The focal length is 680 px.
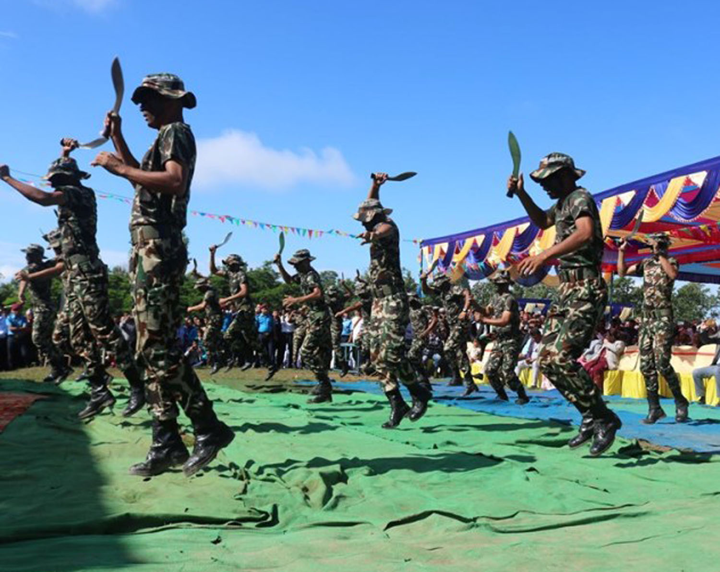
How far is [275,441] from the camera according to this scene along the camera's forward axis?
5227 mm

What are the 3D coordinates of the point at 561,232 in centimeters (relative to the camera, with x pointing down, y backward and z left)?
(-39, -502, -148)

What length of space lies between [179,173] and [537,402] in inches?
306

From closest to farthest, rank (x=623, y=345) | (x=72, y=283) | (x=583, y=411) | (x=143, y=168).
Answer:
1. (x=143, y=168)
2. (x=583, y=411)
3. (x=72, y=283)
4. (x=623, y=345)

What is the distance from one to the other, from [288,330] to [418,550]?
17528 mm

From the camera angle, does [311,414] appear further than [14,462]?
Yes

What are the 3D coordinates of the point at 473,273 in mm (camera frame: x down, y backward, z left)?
(-378, -20328, -3356)

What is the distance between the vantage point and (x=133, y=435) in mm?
5371

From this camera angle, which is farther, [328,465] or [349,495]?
[328,465]

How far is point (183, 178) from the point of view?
149 inches

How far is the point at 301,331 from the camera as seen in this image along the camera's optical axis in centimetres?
1434

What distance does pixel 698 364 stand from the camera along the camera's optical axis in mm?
11312

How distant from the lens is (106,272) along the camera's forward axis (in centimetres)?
652

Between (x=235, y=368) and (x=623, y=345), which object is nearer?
(x=623, y=345)

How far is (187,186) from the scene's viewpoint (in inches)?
156

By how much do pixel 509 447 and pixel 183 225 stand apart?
2.99 metres

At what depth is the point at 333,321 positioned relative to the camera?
1463cm

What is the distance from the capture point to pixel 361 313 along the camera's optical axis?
46.3ft

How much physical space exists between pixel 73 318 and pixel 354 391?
500cm

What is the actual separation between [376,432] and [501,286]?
14.6 feet

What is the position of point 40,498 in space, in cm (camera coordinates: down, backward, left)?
(103, -332, 155)

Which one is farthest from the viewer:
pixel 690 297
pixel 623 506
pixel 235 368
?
pixel 690 297

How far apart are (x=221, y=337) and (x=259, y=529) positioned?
1202 centimetres
